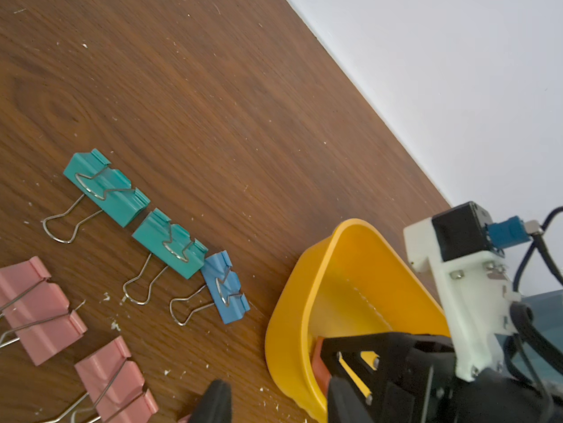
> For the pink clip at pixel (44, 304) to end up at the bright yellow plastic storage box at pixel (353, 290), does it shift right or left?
right
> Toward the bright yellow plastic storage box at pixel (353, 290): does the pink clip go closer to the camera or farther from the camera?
farther
